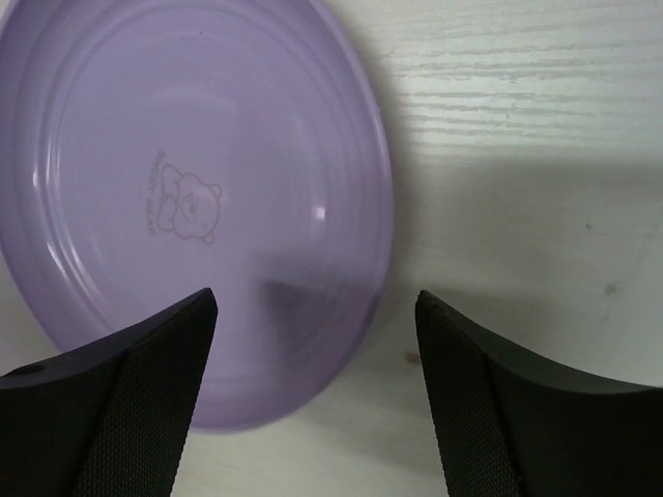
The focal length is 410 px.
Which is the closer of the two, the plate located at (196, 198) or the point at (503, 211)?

The point at (503, 211).

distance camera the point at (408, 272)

15.5 centimetres.

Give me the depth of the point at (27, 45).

18.9 centimetres.

